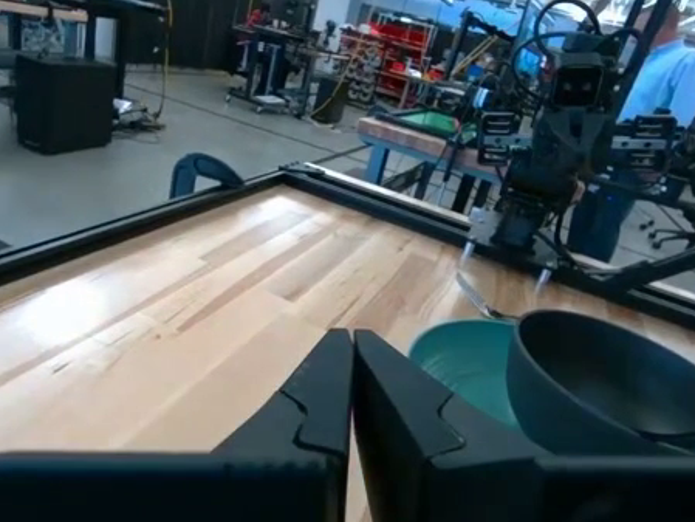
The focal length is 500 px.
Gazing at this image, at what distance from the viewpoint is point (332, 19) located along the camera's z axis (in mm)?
4774

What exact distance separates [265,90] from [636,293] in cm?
474.0

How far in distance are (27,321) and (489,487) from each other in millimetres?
383

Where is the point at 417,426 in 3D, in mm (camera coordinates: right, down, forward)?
(9, 22, 66)

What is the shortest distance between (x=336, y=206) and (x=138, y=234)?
0.329m

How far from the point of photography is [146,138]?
381.2cm

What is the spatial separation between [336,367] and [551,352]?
34.9 centimetres

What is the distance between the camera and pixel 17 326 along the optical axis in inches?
13.15

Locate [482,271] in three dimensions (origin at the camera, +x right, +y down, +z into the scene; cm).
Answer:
(17.5, 1.4, 67.1)

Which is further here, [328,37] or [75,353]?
[328,37]

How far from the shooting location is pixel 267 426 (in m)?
0.063

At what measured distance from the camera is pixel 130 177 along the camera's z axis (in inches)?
118.22

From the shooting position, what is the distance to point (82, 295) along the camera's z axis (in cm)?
38.6

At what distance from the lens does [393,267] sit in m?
0.612

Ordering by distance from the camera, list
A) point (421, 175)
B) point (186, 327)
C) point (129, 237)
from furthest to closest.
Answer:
point (421, 175)
point (129, 237)
point (186, 327)

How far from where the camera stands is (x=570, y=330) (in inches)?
15.71

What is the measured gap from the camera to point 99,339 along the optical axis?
344mm

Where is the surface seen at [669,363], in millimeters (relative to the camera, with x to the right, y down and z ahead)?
(233, 74, 377)

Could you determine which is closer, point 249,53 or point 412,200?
point 412,200

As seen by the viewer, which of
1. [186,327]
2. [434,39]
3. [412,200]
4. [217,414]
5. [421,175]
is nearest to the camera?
[217,414]

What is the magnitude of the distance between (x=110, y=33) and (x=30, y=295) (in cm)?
399.2

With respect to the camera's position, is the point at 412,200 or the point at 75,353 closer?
the point at 75,353

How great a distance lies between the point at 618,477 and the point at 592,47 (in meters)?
0.642
